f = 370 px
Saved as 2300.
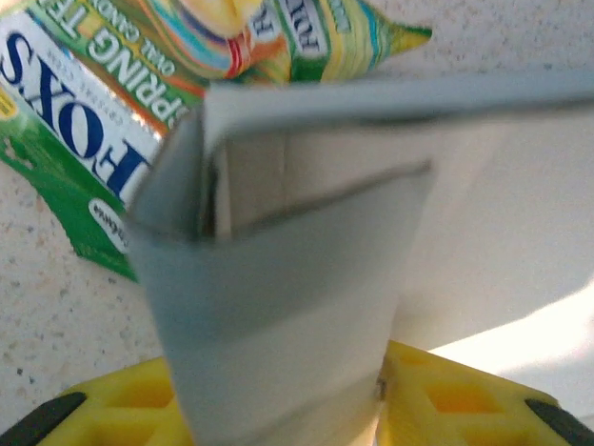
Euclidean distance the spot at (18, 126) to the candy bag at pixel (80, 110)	1.3 in
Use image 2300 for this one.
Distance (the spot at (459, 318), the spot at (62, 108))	6.6 in
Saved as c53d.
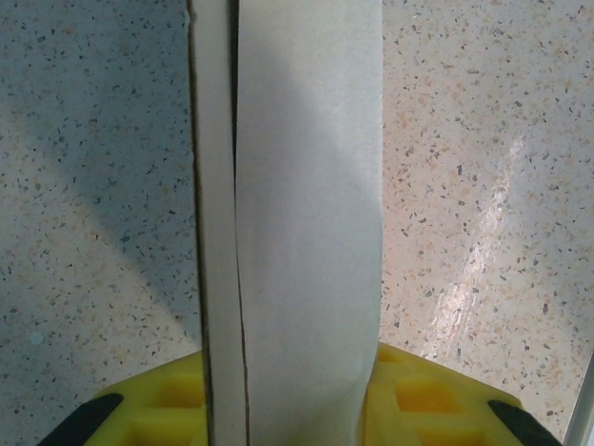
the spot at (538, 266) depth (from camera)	7.6 in
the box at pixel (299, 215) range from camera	2.6 in
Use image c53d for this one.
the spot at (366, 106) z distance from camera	2.6 in
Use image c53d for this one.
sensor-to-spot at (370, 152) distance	2.6 in
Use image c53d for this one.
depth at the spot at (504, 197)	7.7 in
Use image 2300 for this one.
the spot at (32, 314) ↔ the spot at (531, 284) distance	7.6 in
